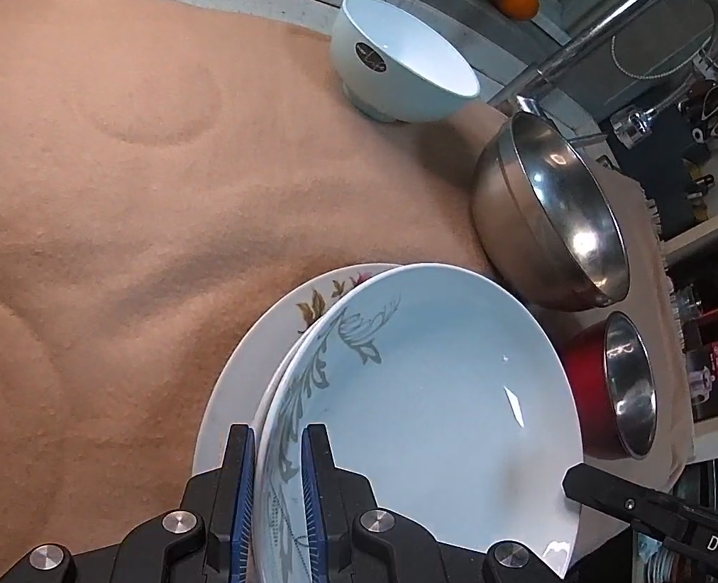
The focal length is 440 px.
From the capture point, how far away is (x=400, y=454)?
0.16m

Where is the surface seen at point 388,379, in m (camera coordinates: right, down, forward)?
(0.012, 0.033, 0.162)

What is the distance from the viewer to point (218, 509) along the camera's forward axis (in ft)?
0.25

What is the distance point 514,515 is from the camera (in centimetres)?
17.9

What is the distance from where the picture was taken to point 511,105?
16.50 inches

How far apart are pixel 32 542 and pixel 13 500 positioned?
1.7 cm

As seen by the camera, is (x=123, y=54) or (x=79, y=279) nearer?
(x=79, y=279)

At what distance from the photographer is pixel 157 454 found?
0.14 metres

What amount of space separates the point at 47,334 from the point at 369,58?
22.2 cm

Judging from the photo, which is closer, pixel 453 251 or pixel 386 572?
pixel 386 572

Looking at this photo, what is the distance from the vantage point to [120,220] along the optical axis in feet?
0.54

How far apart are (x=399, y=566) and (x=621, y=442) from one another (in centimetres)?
25.1

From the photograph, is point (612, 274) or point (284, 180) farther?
point (612, 274)

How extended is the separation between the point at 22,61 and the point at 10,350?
0.540 ft

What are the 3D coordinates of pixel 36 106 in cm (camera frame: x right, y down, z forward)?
(-15.3, -9.7, 15.8)

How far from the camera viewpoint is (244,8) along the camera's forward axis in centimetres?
33.0

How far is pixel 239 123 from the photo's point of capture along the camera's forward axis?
222 mm
